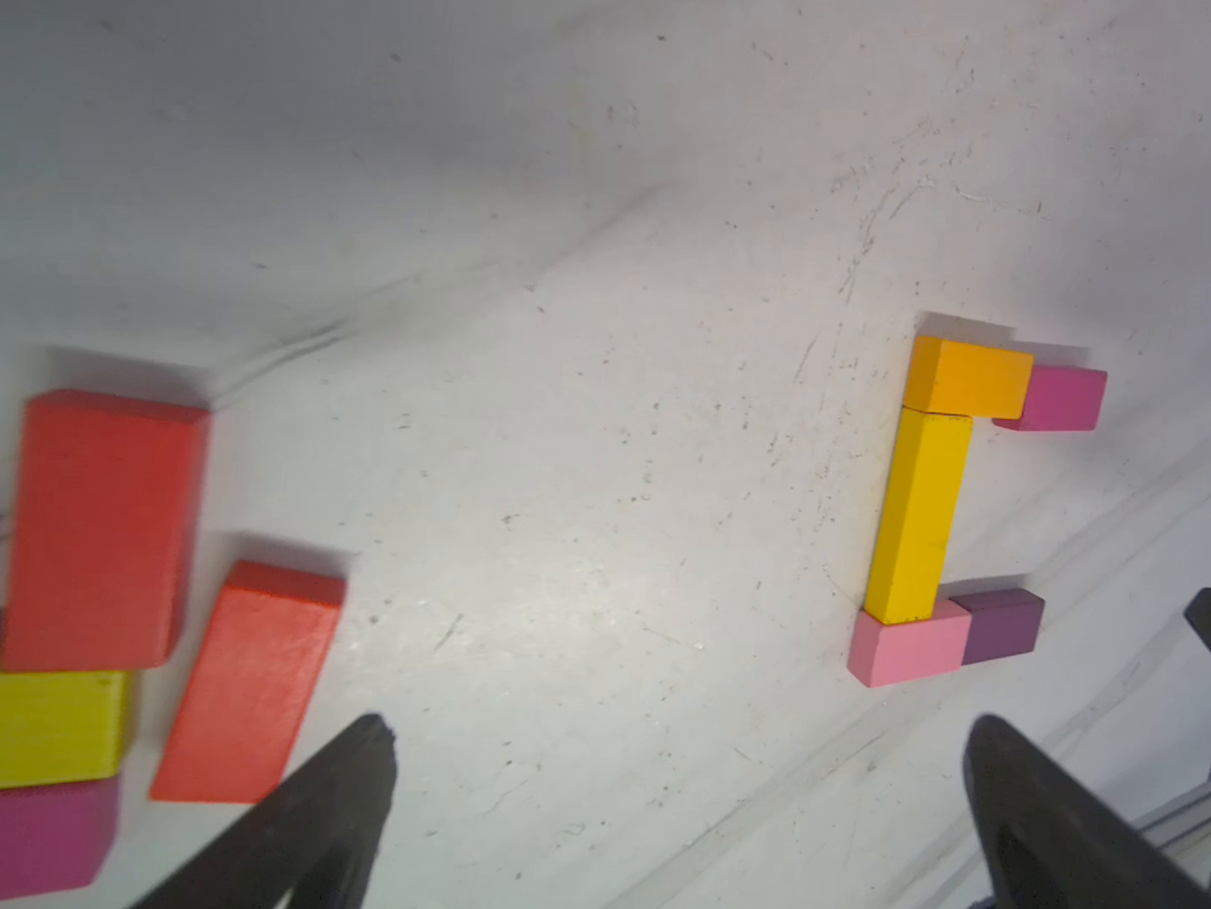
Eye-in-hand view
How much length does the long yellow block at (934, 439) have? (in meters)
0.090

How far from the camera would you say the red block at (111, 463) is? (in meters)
0.132

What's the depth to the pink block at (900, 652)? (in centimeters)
26.4

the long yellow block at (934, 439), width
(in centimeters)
3.3

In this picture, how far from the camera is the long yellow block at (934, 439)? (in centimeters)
24.5

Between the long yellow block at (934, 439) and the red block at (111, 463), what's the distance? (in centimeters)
26.4

